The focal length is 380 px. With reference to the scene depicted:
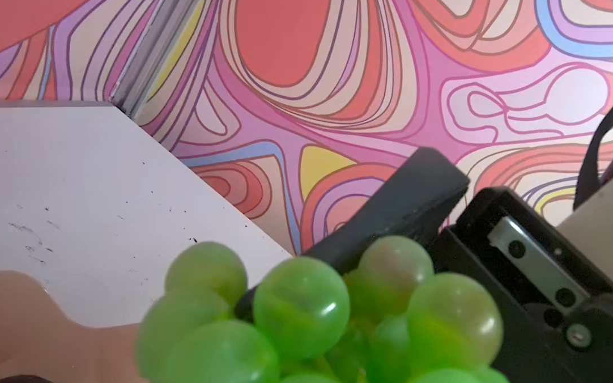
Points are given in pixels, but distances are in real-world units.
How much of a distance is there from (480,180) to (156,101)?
0.593 metres

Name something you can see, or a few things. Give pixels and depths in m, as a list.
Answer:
- bowl (8, 311): 0.257 m

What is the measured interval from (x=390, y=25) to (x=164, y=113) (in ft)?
1.407

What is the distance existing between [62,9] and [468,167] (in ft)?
2.003

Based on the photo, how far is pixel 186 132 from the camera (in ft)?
2.446

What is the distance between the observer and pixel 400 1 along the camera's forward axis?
605mm

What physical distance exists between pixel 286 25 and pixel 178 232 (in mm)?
360

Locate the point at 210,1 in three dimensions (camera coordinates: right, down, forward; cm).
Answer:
(-15.3, -29.2, 68.6)

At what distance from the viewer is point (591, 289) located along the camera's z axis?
0.102 meters

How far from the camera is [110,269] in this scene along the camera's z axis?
41.0 cm

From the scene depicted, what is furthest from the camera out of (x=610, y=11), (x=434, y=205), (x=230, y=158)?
(x=230, y=158)

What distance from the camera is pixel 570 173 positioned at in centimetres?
58.0

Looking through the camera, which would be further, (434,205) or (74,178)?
(74,178)

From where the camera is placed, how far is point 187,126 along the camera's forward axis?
0.743 m

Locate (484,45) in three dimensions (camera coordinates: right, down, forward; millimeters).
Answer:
(282, -215, 582)

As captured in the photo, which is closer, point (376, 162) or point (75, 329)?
point (75, 329)

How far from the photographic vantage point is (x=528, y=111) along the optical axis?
581mm

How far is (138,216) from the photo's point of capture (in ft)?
1.642
